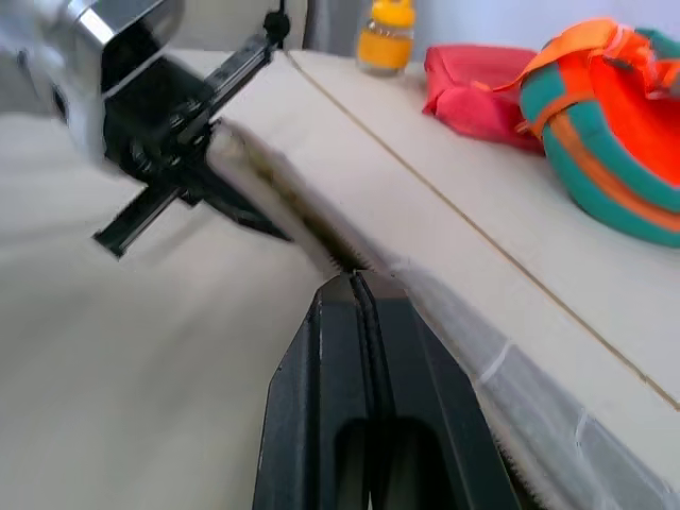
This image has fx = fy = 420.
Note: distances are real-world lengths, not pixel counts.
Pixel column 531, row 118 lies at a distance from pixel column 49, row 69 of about 427 millimeters.
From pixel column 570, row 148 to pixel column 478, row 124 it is 116 millimeters.
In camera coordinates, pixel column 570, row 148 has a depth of 394 millimeters.
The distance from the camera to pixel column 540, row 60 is 438 millimeters.
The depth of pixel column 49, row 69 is 151 millimeters.
